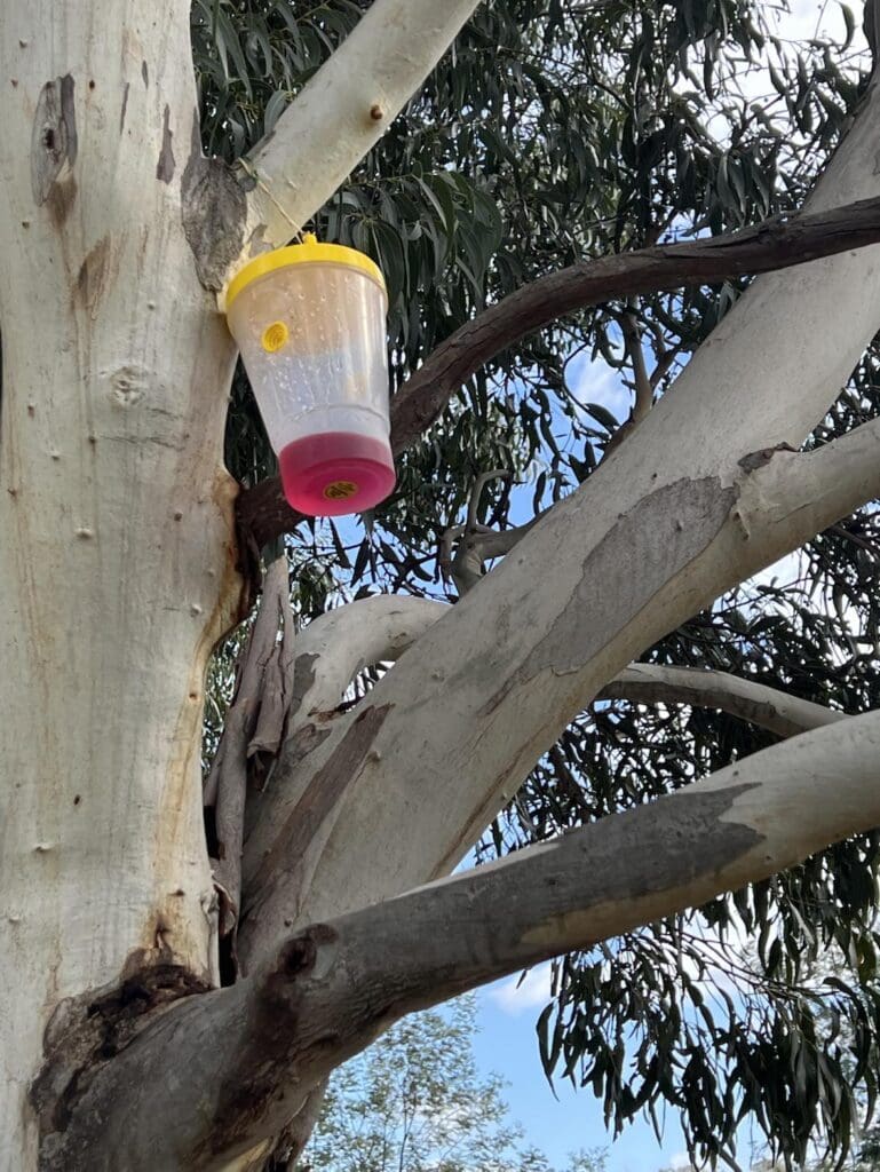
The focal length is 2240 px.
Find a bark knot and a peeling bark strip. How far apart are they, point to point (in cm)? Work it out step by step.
Bark knot: pixel (53, 137), depth ~ 181.4 cm
Peeling bark strip: pixel (309, 824), depth ~ 184.9 cm
Offset across the image ~ 59.7 cm
Depth offset = 184.9 - 181.4 = 3.5 cm
Straight-line distance = sqrt(offset across the image**2 + depth offset**2) = sqrt(59.7**2 + 3.5**2) = 59.8 cm
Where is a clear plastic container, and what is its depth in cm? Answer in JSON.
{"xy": [318, 371], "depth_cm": 167.4}
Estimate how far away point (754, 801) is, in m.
1.464
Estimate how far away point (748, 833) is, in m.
1.454
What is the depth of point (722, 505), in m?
1.913
